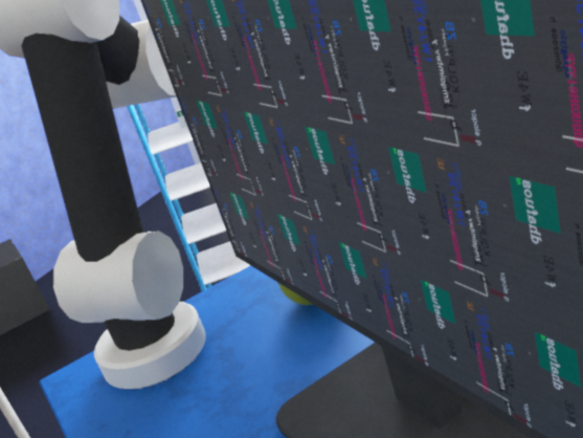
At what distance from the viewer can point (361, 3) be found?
0.381 m

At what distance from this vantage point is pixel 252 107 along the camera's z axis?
0.561 metres

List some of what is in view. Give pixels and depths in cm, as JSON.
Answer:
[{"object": "monitor", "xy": [478, 191], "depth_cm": 36.9}]

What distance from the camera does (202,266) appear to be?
8.932 ft

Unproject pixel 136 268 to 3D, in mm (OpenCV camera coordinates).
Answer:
(-154, 50, 709)

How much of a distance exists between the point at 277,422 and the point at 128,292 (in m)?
0.200

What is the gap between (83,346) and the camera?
2.814 m

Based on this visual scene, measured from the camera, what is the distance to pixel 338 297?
59.0 cm

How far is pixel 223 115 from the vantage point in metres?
0.621

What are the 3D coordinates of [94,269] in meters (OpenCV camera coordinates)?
(-0.199, 0.051, 0.722)

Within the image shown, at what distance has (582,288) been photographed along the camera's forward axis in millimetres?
335

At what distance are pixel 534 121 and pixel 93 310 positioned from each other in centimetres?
54.4

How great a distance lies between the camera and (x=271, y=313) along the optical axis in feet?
2.669

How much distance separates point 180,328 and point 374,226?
0.359 meters
